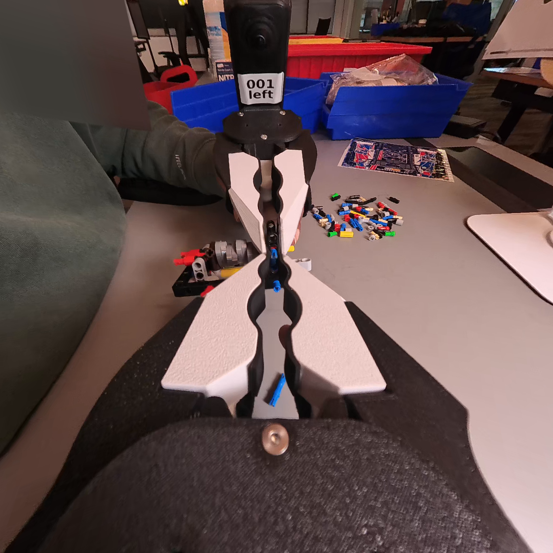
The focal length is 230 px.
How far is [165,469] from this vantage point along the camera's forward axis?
45 mm

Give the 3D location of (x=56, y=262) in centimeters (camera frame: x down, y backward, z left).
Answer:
(-1.2, -19.2, 18.2)

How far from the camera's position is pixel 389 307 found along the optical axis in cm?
22.7

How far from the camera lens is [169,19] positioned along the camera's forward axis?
3.494m

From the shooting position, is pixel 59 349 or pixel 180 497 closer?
pixel 180 497

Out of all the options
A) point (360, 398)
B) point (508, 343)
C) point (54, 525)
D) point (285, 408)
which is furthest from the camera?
point (508, 343)

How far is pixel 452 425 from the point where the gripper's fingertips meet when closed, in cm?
11.7

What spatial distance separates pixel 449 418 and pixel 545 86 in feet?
7.159

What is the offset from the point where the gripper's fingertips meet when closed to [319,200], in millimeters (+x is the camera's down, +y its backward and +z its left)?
(-105, -214, -68)

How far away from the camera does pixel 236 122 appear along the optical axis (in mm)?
214

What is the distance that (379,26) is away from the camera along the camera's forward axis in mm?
2744

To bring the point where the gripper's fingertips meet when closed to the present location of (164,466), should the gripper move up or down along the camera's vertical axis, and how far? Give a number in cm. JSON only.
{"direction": "down", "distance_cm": 5.2}

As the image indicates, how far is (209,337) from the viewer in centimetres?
7.8

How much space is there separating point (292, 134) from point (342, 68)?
670 millimetres

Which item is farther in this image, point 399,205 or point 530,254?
point 399,205

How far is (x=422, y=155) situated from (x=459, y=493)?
59.8 cm

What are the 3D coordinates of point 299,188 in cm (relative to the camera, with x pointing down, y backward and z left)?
(-7.0, -18.4, -1.9)

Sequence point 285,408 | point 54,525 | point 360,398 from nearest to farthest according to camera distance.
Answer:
point 54,525
point 360,398
point 285,408

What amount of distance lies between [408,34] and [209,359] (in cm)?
382.0

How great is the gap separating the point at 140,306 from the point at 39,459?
0.397ft

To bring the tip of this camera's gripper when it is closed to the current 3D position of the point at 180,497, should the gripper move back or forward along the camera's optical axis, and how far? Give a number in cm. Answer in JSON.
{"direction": "back", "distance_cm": 11.1}

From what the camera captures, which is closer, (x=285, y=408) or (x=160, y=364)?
(x=160, y=364)

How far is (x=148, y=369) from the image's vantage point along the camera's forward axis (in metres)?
0.068

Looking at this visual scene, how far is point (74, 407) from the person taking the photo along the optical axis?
0.169 meters

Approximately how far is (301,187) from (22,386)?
0.244 meters

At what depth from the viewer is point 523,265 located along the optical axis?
260 millimetres

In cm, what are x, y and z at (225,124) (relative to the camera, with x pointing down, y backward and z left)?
(-13.9, -21.3, 4.6)
